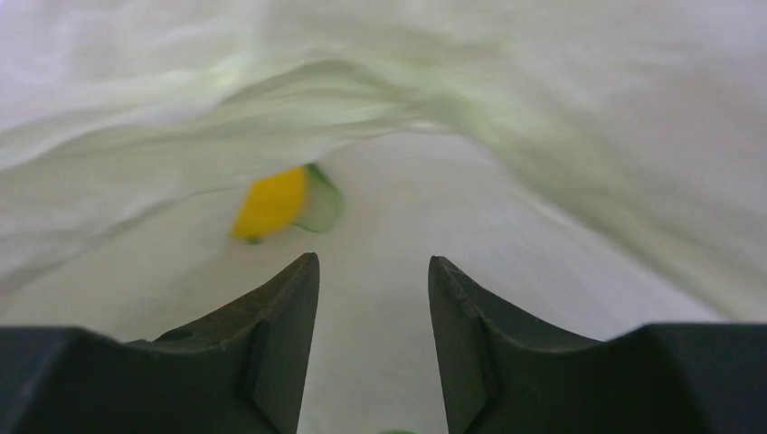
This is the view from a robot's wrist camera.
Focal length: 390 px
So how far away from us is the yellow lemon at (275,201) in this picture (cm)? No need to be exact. About 22 cm
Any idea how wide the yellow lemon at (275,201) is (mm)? About 29 mm
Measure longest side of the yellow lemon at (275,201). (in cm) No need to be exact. About 4 cm
